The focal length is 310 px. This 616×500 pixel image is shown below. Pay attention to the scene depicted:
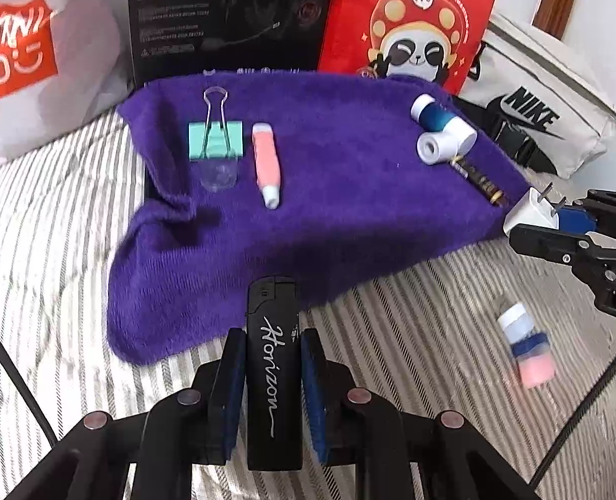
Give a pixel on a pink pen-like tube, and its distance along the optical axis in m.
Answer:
(267, 164), 0.206 m

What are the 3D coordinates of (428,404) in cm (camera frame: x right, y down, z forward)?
(6.9, 8.4, 14.5)

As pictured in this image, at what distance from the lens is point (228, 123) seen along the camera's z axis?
21.4 centimetres

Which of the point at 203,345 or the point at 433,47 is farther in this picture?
the point at 433,47

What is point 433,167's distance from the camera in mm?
270

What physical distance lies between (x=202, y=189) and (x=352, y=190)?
10.8cm

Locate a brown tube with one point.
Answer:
(481,179)

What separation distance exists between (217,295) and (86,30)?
0.824 ft

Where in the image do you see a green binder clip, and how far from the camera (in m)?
(214, 139), 0.213 m

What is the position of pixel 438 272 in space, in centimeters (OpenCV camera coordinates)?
(9.1, 1.5, 20.0)

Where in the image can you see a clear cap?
(219, 174)

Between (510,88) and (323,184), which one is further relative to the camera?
(510,88)

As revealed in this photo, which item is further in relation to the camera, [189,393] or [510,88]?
[510,88]

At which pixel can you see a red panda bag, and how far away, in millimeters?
(413, 11), 264 millimeters

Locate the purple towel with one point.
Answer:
(327, 222)

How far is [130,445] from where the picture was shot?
0.06 m

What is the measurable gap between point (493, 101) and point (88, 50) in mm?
513

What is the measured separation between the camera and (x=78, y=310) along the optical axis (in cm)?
13.6

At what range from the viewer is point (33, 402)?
0.10 m

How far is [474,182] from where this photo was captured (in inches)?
10.51

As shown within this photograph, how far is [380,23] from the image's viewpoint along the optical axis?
0.27 meters

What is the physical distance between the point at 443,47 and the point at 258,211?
1.127 feet

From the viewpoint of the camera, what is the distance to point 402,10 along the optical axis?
0.26 meters
